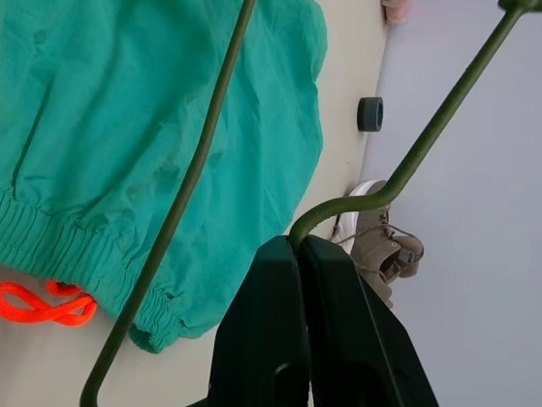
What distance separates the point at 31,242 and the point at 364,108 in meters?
0.613

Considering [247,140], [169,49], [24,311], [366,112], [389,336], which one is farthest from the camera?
[366,112]

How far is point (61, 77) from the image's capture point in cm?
16.1

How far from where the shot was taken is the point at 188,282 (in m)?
0.251

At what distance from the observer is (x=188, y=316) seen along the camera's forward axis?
0.252 metres

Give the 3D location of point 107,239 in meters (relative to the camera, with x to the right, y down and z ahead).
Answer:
(-0.077, 0.017, 0.175)

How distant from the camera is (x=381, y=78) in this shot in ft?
2.592

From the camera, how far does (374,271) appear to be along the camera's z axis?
55.4 cm

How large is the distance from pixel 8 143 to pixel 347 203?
0.419 feet

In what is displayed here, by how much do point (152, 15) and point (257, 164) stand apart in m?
0.150

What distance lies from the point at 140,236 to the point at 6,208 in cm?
6.9

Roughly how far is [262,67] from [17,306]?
0.818 ft

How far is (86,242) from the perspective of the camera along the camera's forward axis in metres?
0.166

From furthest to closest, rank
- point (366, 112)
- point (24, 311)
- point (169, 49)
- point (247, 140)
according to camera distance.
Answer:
point (366, 112) → point (247, 140) → point (169, 49) → point (24, 311)

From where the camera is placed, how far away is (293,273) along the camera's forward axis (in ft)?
0.241

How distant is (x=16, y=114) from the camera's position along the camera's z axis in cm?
14.2

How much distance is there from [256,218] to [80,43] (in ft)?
0.640

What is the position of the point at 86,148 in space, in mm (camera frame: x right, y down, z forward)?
(-85, -25, 172)

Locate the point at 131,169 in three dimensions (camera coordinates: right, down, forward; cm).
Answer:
(-7.0, -1.7, 18.9)

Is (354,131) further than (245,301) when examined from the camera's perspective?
Yes

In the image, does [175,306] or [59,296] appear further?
[175,306]

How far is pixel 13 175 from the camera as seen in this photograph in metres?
0.144

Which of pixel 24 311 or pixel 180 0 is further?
pixel 180 0
